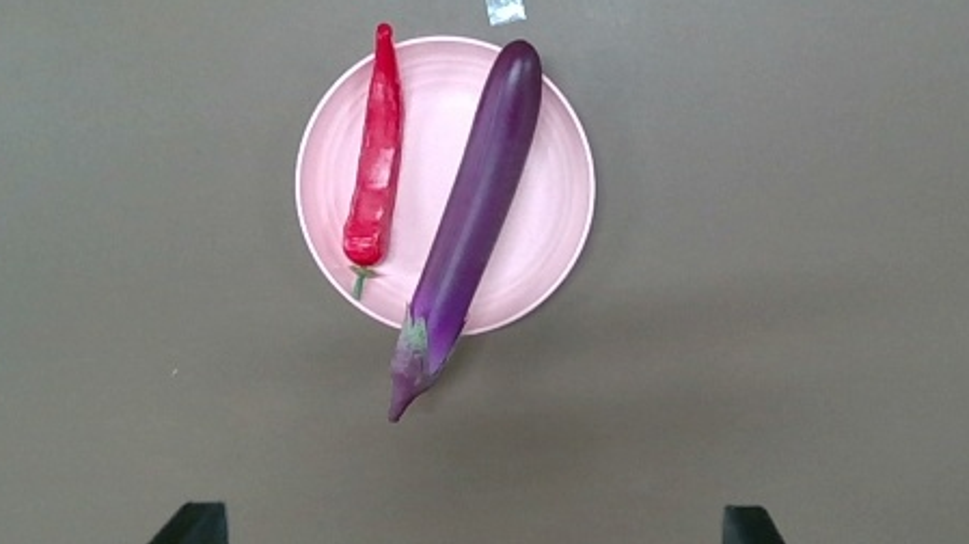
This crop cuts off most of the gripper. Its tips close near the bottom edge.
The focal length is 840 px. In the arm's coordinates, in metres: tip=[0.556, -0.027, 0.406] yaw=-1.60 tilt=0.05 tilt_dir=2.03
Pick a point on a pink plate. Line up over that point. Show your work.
Pink plate: at (557, 188)
Going straight down, the gripper lands at: (544, 233)
Gap right in the picture ~ 0.009 m
Gap up in the picture ~ 0.030 m
Picture right, in the arm's axes = (cos(yaw), sin(yaw)) = (cos(-1.60), sin(-1.60)) = (-0.029, -1.000)
Picture up, in the arm's axes = (-sin(yaw), cos(yaw)) = (1.000, -0.029)
Move = gap right * picture right + gap up * picture up = 0.009 * (-0.029, -1.000) + 0.030 * (1.000, -0.029) = (0.030, -0.010) m
New position = tip + move = (0.556, -0.027) + (0.030, -0.010) = (0.586, -0.037) m
Distance to move = sqrt(0.030**2 + (-0.010)**2) = 0.032 m
Lined up before moving (within 0.02 m)? 0.032 >= 0.02, so no
